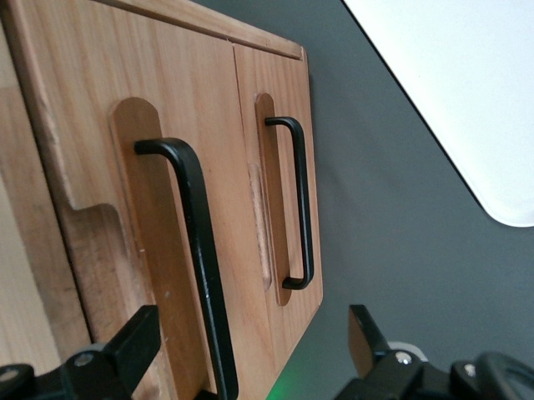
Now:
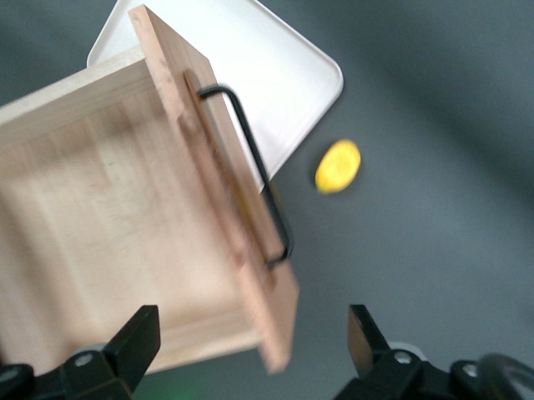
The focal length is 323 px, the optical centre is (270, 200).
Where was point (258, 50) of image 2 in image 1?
out of view
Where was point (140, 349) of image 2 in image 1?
on the gripper
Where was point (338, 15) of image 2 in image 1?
out of view
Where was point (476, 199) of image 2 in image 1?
out of view
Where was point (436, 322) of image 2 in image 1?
out of view
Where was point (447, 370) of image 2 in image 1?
on the gripper
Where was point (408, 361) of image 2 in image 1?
on the gripper
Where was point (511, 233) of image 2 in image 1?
out of view
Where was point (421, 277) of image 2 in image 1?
out of view
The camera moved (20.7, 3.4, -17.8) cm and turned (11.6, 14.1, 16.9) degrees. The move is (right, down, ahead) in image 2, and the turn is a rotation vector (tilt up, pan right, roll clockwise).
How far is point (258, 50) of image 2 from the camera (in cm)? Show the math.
Match in image 1: out of view, so can't triangulate
Depth by eye ≈ 50.9 cm
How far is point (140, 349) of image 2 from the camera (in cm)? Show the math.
Match in image 1: it moves with the camera, so can't triangulate
Depth by eye ≈ 12.2 cm
